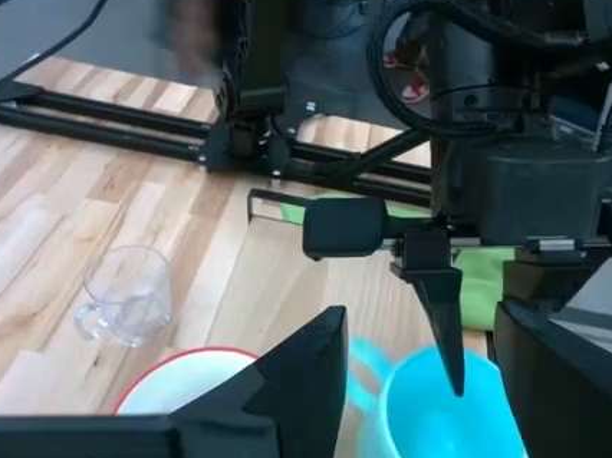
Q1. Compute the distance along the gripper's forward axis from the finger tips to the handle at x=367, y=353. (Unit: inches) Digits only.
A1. 8.7

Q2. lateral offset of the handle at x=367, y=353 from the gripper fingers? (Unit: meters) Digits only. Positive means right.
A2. -0.019

